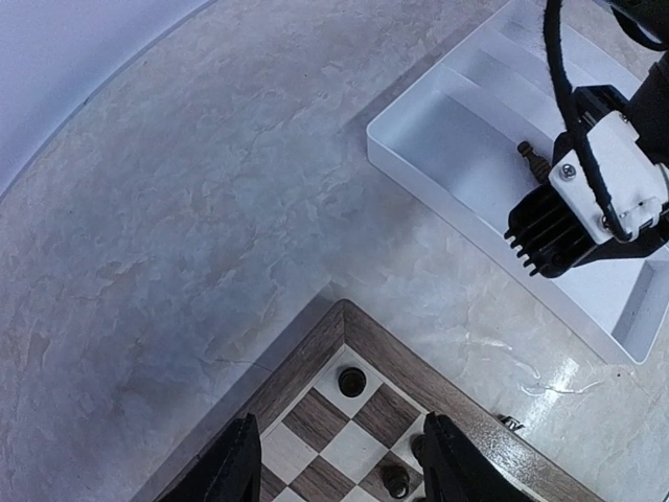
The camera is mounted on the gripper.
L/R of the white tray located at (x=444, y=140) w.r.t. gripper: right
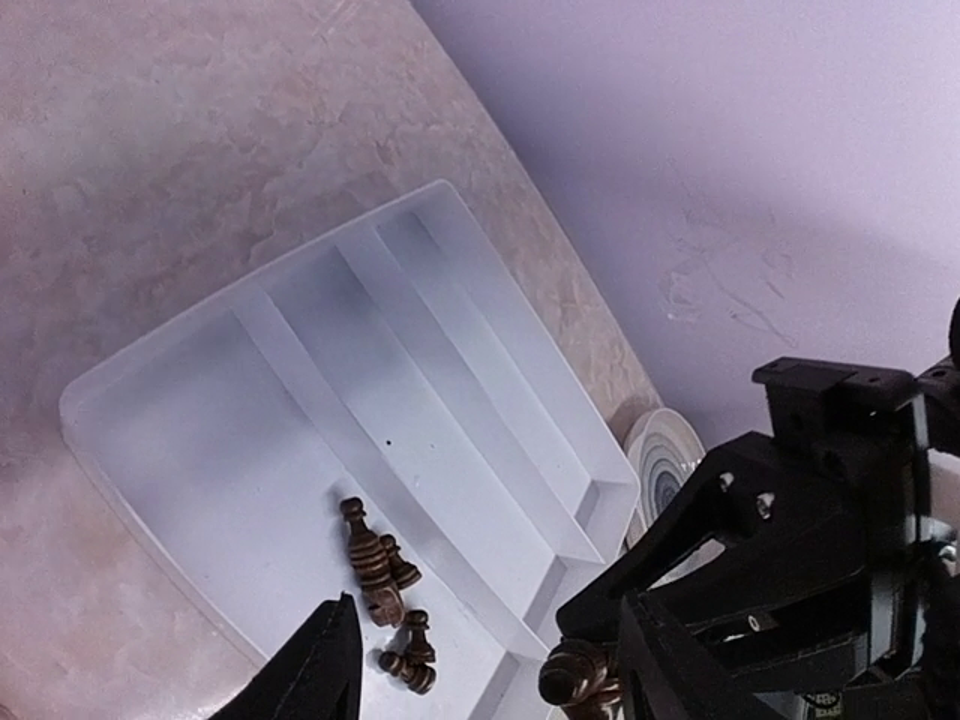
L/R of the white tray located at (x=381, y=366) w.r.t. gripper: left
